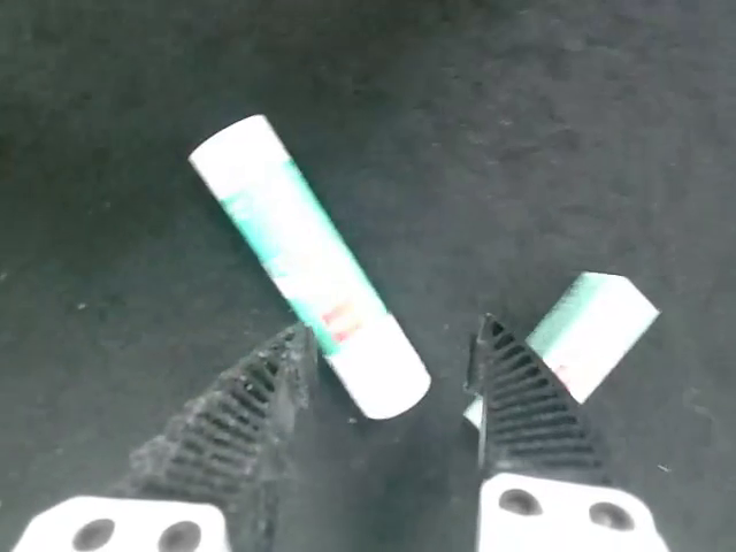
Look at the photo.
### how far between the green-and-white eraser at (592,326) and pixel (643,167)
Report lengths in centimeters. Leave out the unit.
5.3

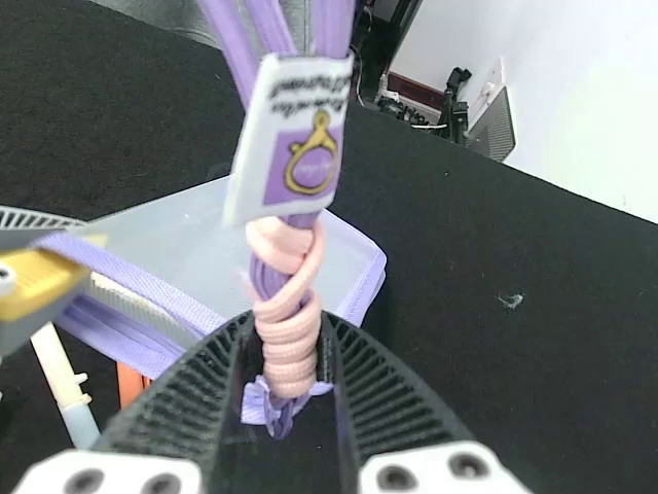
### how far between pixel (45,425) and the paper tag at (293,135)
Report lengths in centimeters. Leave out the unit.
23.4

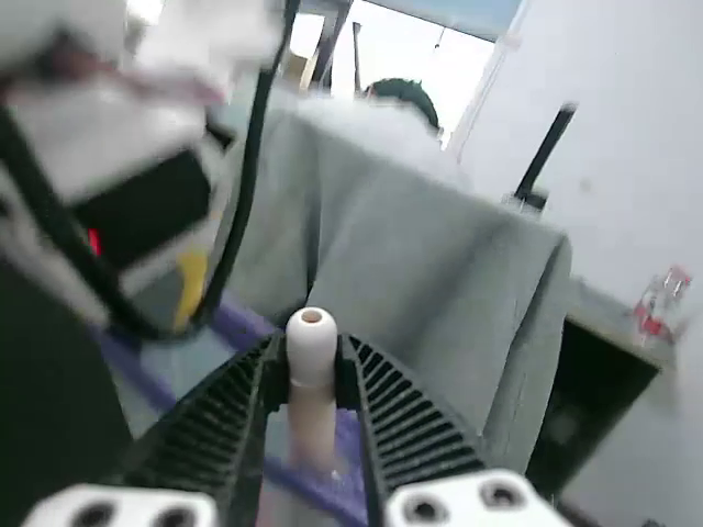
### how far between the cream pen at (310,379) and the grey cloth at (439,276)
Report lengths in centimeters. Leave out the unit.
44.3

